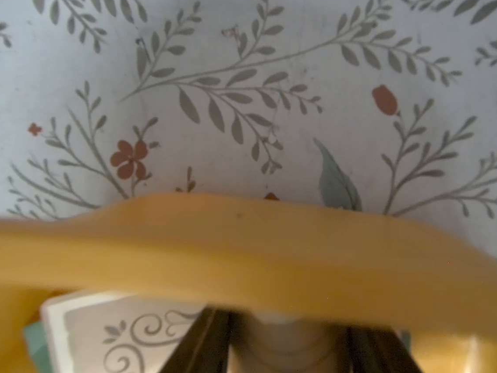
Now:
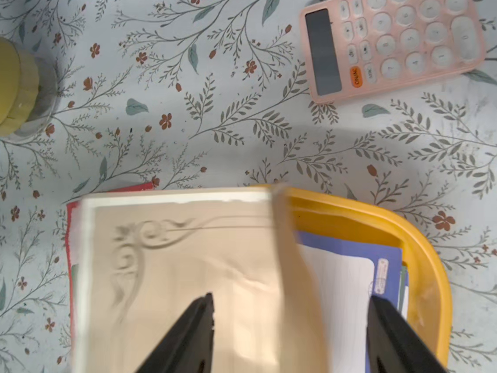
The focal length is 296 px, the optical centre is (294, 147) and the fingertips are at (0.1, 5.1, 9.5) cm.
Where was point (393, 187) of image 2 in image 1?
[439, 139]
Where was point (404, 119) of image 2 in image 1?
out of view
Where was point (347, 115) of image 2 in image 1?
out of view
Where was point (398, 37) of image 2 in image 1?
out of view
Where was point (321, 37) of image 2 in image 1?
out of view
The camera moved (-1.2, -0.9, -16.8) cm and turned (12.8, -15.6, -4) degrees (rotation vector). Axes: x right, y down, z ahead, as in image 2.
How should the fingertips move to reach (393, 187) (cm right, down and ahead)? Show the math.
Same point in image 1: (439, 139)
Lens distortion: small
With the camera's turn undone = (439, 139) rotated by (-12.8, 15.6, 4) degrees = (562, 228)
Shift in x = 562 - 393 = 169 px
Pixels from centre = 562 - 294 = 268 px
Depth = (focal length × move right - pixels from centre × move ahead) / shift = (296 × (-1.2) - 268 × (-16.8)) / 169 = (-355.2 - (-4502.4)) / 169 = 4147.2 / 169 = 24.5 cm
Right of the camera ≈ 8.2 cm
Down from the camera ≈ 3.1 cm
Offset = (right, down, depth) - fingertips = (8.2, 3.1, 24.5) - (0.1, 5.1, 9.5) = (8.1, -2.0, 15.0) cm
Would the fingertips close on that exact spot? no
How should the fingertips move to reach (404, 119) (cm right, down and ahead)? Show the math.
Same point in image 1: out of view, so can't triangulate
Depth by eye ≈ 25.1 cm
Right of the camera ≈ 9.4 cm
Down from the camera ≈ -2.2 cm
Offset = (right, down, depth) - fingertips = (9.4, -2.2, 25.1) - (0.1, 5.1, 9.5) = (9.3, -7.3, 15.6) cm
Would the fingertips close on that exact spot? no
